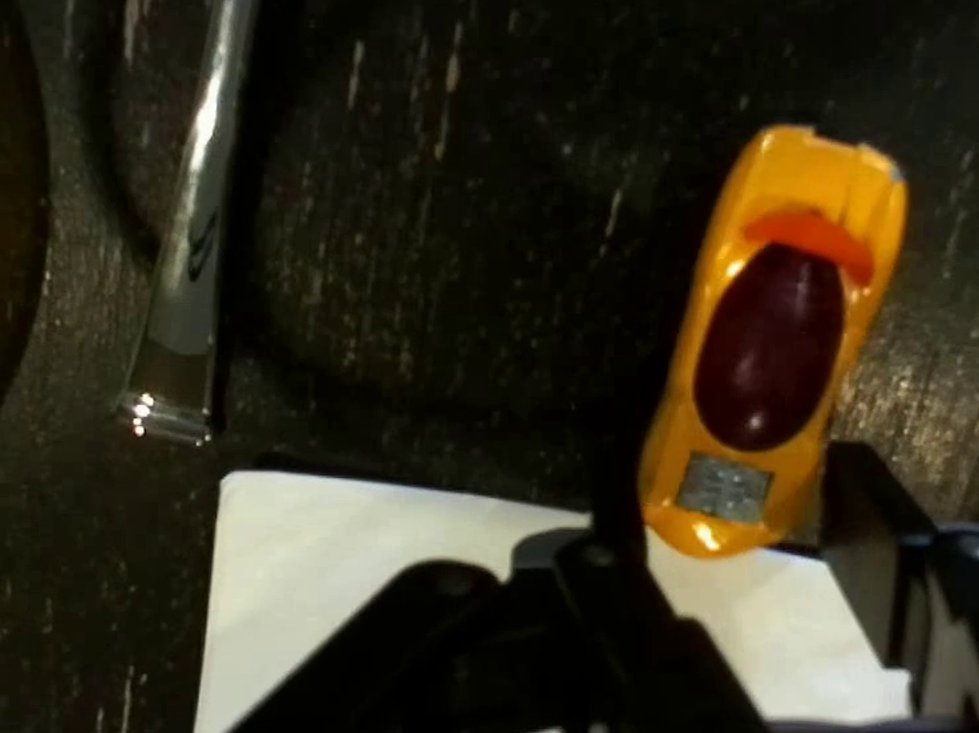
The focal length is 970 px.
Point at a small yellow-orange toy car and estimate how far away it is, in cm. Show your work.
Position in the image: (769, 347)
Opposite edges: (704, 556), (834, 141)
Size in pixels = sqrt((834 - 704)^2 + (556 - 141)^2) = 435 px
Actual size: about 6.6 cm
Distance from the camera = focal length * actual size / size in pixels = 970 * 6.6 / 435 = 14.7 cm
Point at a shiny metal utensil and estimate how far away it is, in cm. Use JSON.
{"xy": [187, 255], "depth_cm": 16.3}
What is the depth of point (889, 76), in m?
0.159
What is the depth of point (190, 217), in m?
0.161
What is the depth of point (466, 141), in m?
0.161
